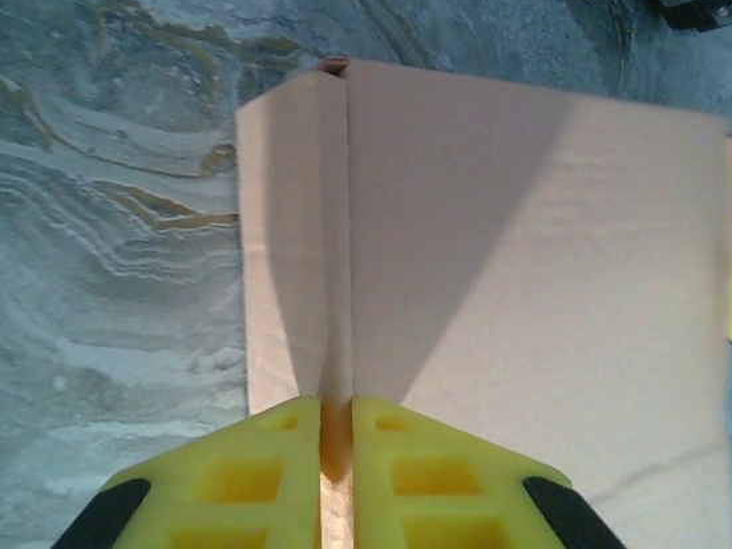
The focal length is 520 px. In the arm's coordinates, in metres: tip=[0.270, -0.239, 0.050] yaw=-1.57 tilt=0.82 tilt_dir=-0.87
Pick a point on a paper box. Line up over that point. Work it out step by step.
Paper box: at (497, 257)
Spot straight below the gripper: (239, 389)
Gap right in the image: about 0.036 m
Gap up in the image: about 0.031 m
Image right, in the arm's axes = (cos(yaw), sin(yaw)) = (cos(-1.57), sin(-1.57)) = (0.001, -1.000)
Image up, in the arm's axes = (-sin(yaw), cos(yaw)) = (1.000, 0.001)
Move = gap right * image right + gap up * image up = 0.036 * (0.001, -1.000) + 0.031 * (1.000, 0.001) = (0.031, -0.036) m
Goal = tip + move = (0.270, -0.239) + (0.031, -0.036) = (0.301, -0.275) m
Distance to move = sqrt(0.031^2 + (-0.036)^2) = 0.048 m
Already lined up (within 0.02 m)? 0.048 >= 0.02, so no
